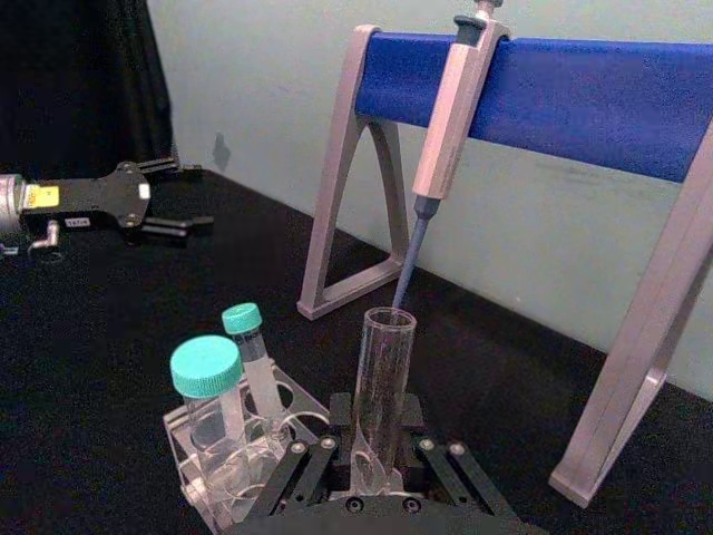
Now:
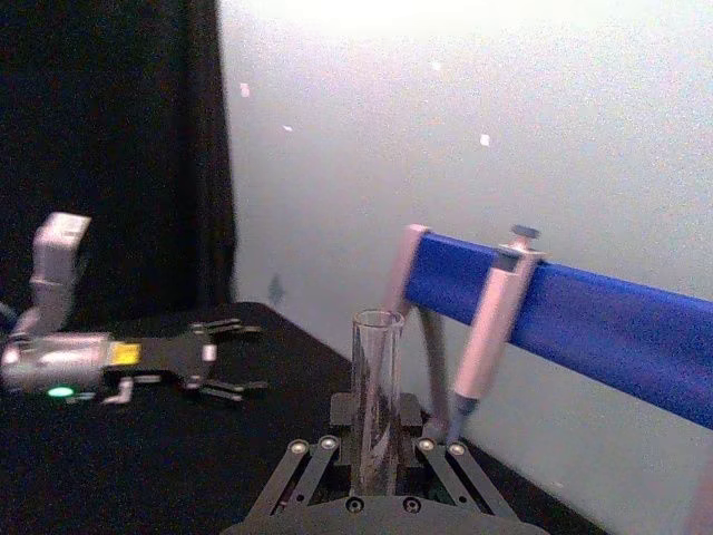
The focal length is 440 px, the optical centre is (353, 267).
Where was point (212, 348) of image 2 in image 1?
[146, 186]
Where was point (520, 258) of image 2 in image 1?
[484, 28]
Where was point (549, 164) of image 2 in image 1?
out of view
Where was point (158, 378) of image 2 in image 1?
[87, 221]
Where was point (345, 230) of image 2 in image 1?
[287, 66]
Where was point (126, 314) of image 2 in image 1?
hidden
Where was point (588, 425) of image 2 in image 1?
[548, 236]
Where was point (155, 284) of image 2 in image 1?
[84, 159]
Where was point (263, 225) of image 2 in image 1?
[195, 78]
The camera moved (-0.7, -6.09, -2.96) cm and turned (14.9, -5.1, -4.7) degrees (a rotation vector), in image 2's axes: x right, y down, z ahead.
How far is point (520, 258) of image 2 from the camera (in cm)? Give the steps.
In image 1: (484, 28)
Lens distortion: small
Without the rotation = (484, 28) rotated by (-14.9, 5.1, 4.7) degrees = (527, 167)
Shift in y = 167 - 258 = -91 px
Pixels from centre = 167 - 267 = -100 px
Depth = (focal length * move down - pixels from centre * move ahead) / shift = (440 * (-6.09) - (-100) * (-2.96)) / (-91) = (-2679.6 - 296) / (-91) = -2975.6 / (-91) = 32.7 cm
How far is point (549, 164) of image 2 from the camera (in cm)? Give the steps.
In image 1: out of view, so can't triangulate
Depth ≈ 42.9 cm
